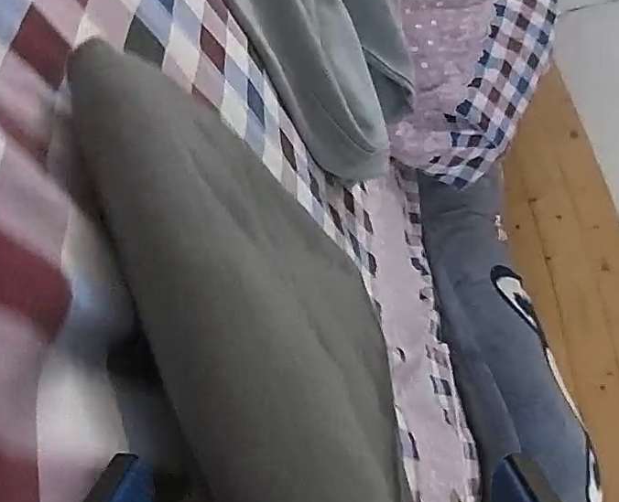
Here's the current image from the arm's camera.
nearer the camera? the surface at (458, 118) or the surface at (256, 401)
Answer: surface at (256, 401)
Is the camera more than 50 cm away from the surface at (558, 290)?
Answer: yes
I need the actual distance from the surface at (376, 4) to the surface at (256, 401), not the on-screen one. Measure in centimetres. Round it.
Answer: 55
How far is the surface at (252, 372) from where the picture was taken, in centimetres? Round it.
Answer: 13
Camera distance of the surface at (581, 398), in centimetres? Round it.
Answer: 100
